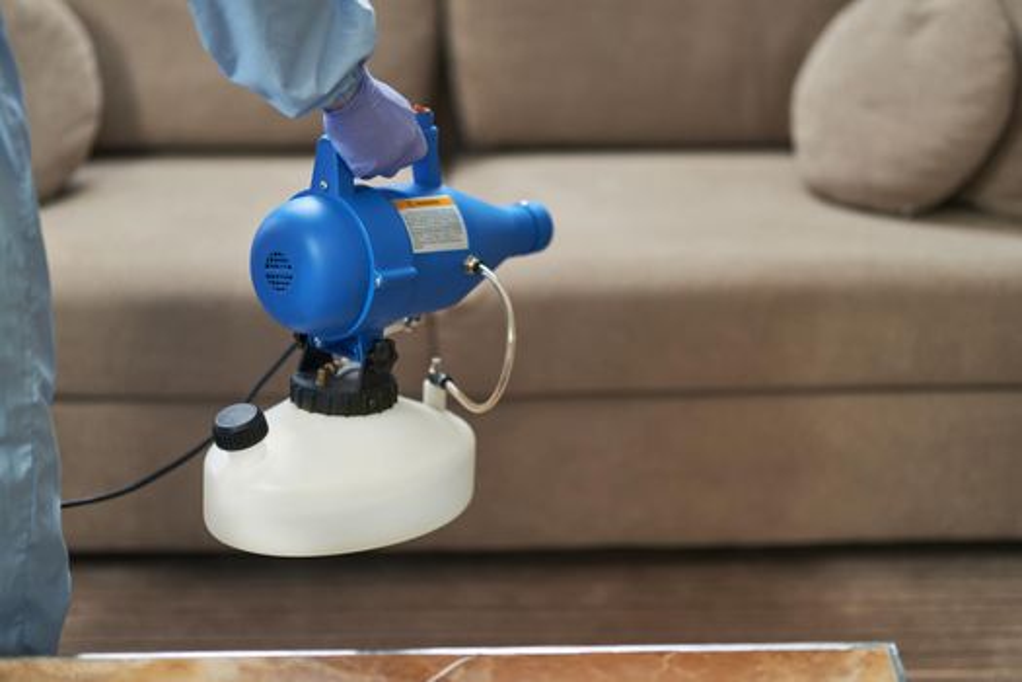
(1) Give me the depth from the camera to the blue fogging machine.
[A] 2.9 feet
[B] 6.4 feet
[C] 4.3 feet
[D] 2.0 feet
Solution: B
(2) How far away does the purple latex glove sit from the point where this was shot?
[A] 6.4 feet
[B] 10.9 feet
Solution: A
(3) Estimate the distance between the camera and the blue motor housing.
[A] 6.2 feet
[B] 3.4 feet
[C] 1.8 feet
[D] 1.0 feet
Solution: A
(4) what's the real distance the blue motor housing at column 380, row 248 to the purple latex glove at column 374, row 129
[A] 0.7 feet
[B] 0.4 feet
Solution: B
